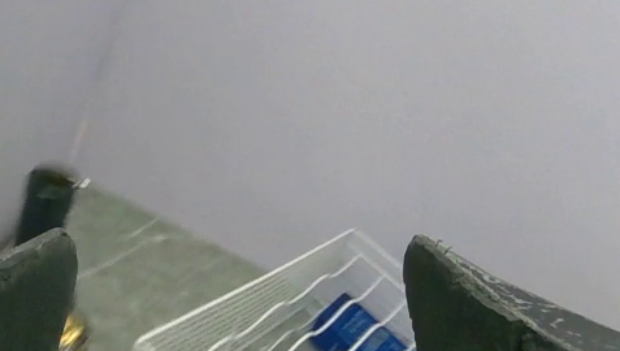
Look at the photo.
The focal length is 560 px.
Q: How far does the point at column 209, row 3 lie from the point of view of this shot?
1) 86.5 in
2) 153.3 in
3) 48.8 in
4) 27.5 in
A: 4) 27.5 in
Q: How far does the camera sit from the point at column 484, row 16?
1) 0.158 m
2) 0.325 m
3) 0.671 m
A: 3) 0.671 m
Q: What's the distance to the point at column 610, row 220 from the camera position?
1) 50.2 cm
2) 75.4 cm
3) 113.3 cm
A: 2) 75.4 cm
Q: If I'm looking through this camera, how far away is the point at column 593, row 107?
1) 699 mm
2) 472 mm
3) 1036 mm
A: 1) 699 mm
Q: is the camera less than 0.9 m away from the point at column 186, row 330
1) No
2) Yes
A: 2) Yes
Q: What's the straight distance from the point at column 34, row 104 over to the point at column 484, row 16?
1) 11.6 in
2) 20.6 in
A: 2) 20.6 in
